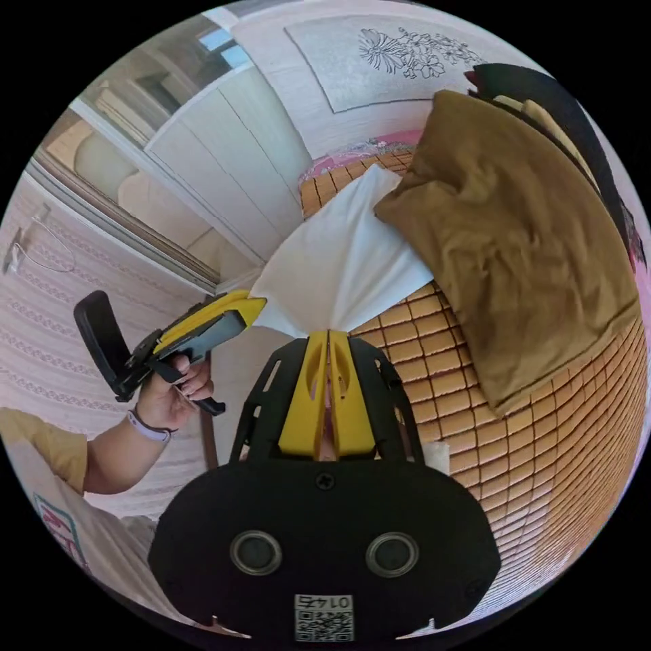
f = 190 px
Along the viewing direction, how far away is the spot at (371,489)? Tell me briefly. Looking through the camera, the spot at (371,489) is about 41mm away.
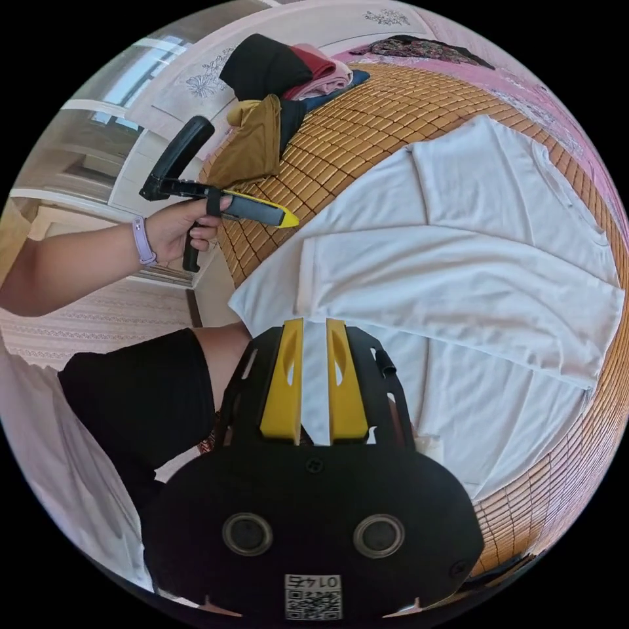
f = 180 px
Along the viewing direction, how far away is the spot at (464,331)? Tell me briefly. Looking through the camera, the spot at (464,331) is about 144mm away.
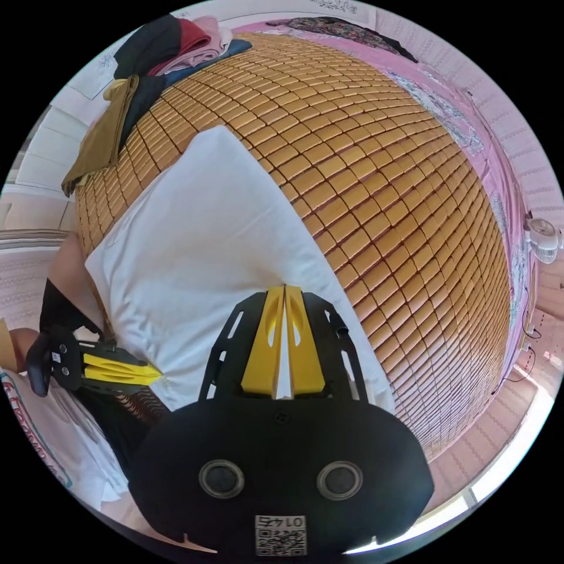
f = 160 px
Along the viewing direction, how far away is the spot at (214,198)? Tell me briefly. Looking through the camera, the spot at (214,198) is about 167mm away.
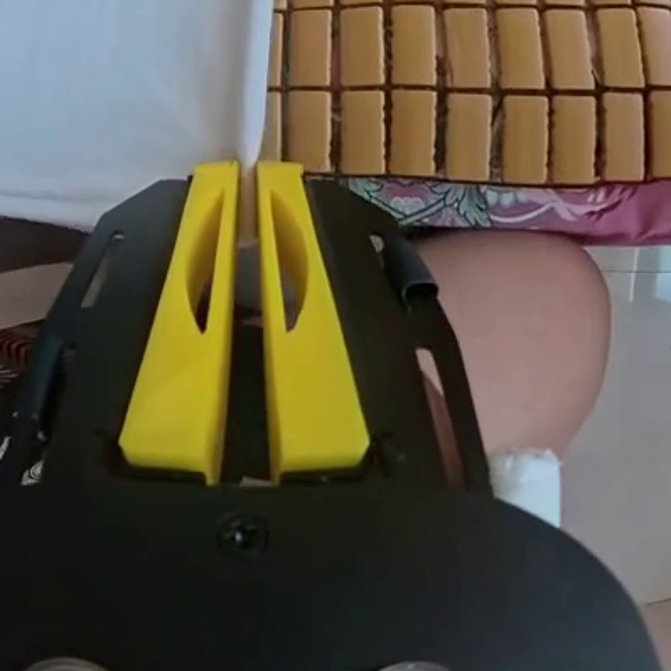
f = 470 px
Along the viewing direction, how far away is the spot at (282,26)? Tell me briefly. Looking through the camera, the spot at (282,26) is about 181mm away.
